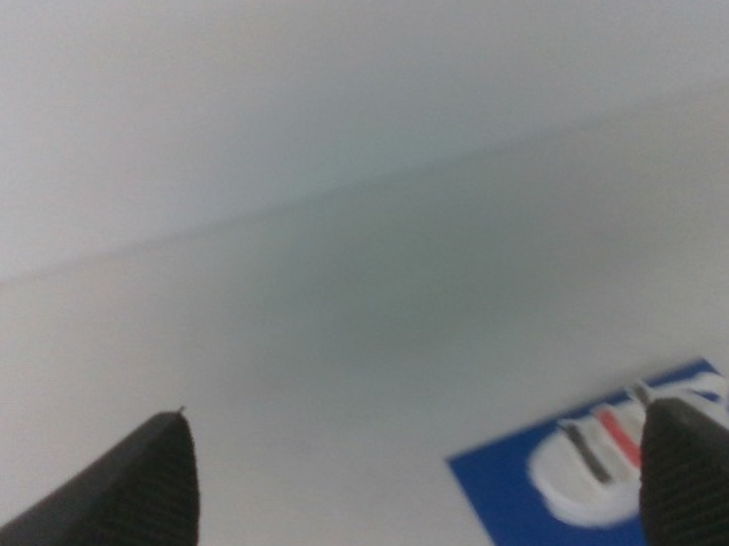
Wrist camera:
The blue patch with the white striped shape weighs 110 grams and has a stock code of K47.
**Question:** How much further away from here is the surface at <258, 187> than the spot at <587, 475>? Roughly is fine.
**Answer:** 20 cm.

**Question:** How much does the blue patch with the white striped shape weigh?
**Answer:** 110 grams

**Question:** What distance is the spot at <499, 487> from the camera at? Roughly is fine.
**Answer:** The spot at <499, 487> sits about 44 cm away.

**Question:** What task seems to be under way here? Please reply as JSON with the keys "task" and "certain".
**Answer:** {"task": "unclear; the gripper is open and holds nothing in view", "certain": false}

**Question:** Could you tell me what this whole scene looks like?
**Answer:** It is a blurry view of a mostly bare, pale grey area crossed by a slanted line. Near the lower right is a blue patch with a white shape that has dark and red stripes. Dark gripper fingers poke in at both bottom corners.

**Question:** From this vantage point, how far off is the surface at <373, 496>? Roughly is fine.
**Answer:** It's roughly 43 cm from the lens.

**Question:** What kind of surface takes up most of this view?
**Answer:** A plain, pale grey surface

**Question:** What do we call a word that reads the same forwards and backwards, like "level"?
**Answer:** A word like that is called a palindrome.

